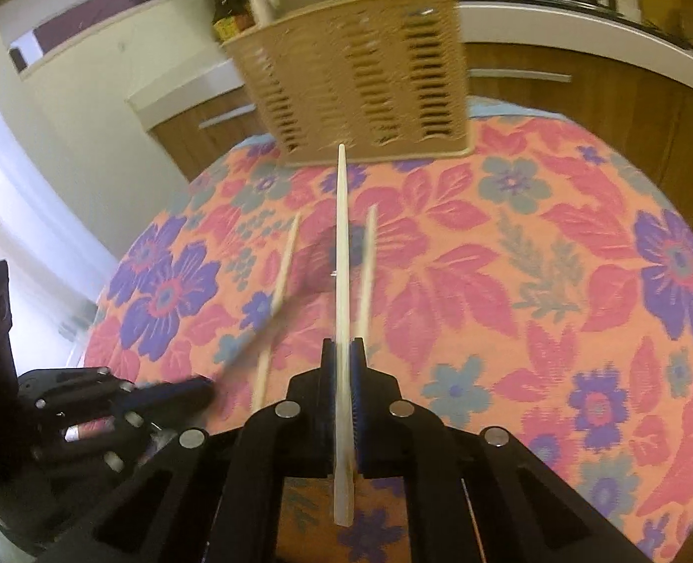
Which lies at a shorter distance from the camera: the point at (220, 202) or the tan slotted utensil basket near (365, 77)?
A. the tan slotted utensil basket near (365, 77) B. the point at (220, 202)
A.
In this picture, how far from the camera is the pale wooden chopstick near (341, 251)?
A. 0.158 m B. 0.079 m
A.
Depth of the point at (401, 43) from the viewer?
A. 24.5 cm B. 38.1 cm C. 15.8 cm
C.
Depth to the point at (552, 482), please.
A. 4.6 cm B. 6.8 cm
A.
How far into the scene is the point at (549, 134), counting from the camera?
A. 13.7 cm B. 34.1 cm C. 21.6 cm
C.
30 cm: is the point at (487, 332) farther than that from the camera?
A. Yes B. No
B.
